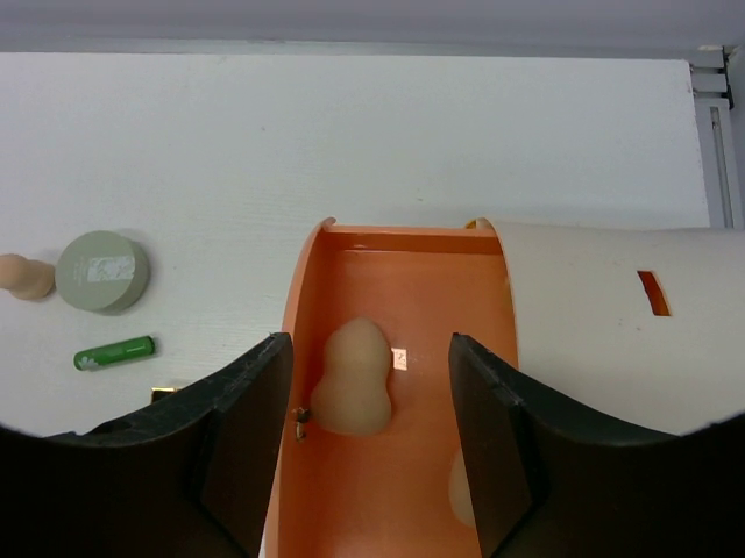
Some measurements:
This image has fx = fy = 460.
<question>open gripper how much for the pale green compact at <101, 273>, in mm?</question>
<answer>82</answer>
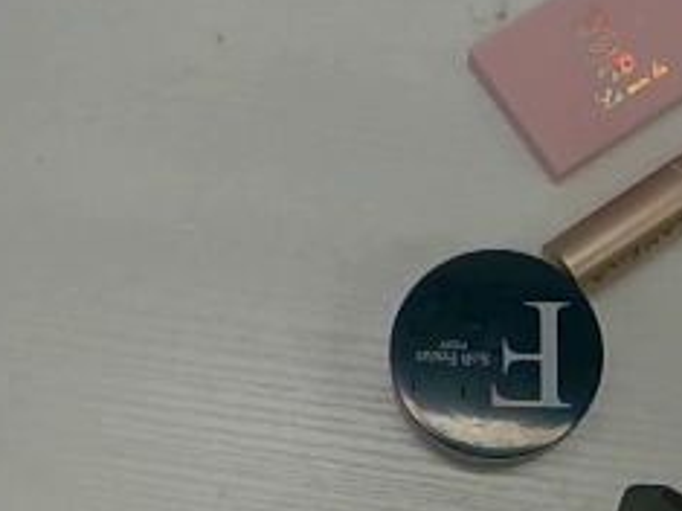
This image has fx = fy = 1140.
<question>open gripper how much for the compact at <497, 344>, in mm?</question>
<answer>61</answer>
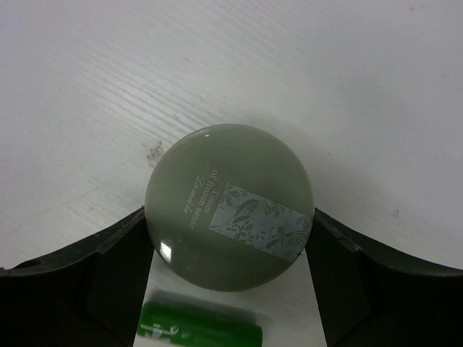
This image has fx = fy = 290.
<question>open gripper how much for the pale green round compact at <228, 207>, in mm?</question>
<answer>75</answer>
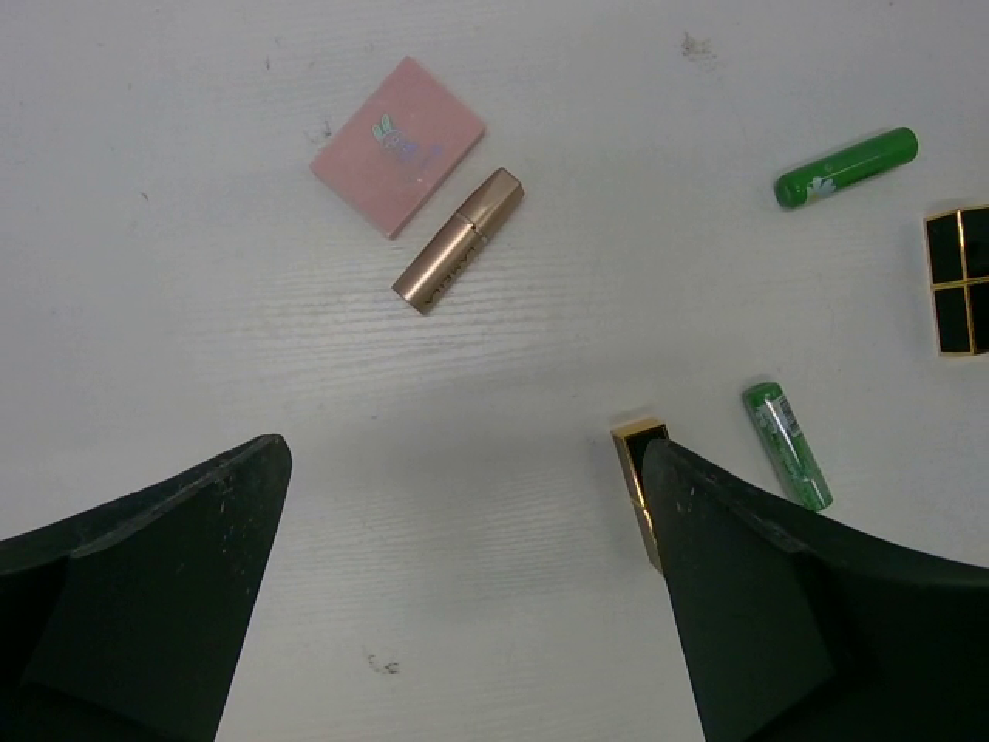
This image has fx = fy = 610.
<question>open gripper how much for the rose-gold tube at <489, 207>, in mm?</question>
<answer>20</answer>
